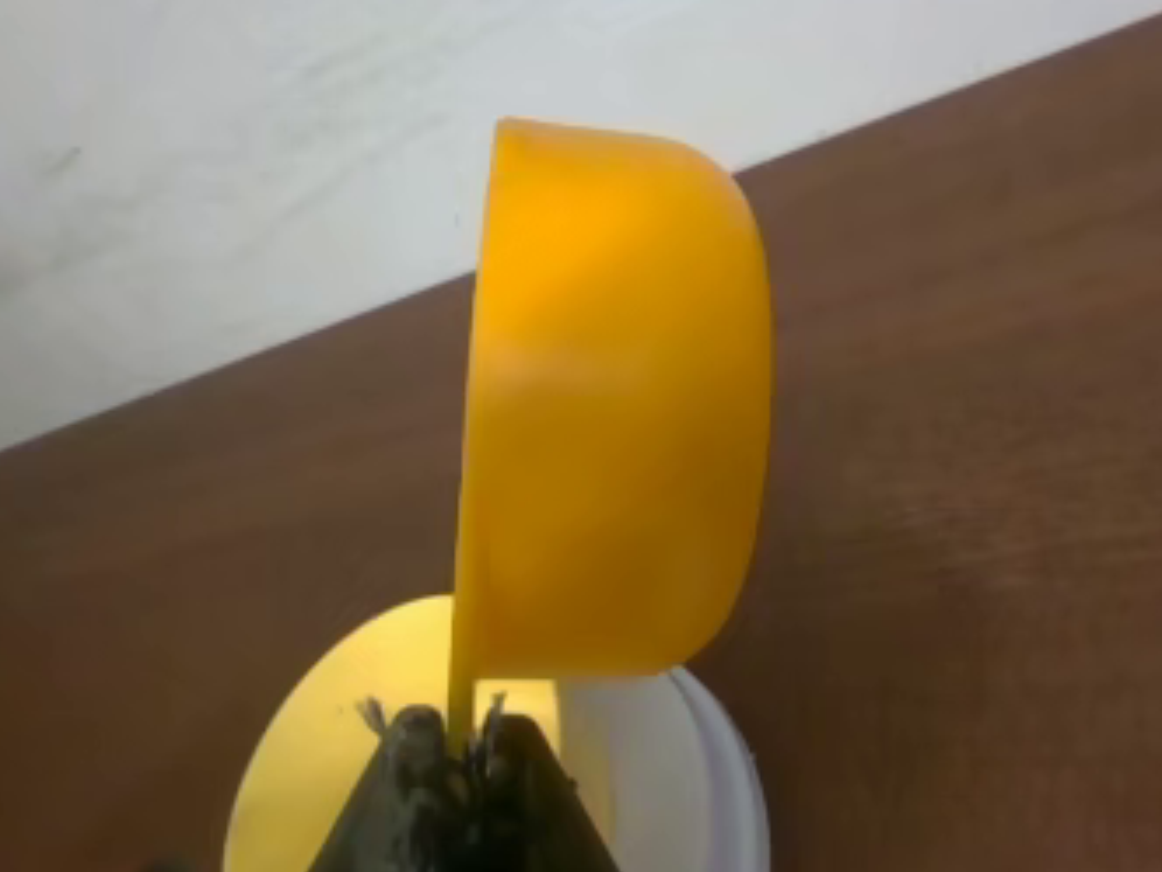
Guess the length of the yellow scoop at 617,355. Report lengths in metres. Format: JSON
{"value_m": 0.050}
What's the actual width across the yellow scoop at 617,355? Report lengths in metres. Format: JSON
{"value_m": 0.026}
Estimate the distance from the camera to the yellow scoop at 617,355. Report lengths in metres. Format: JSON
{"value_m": 0.095}
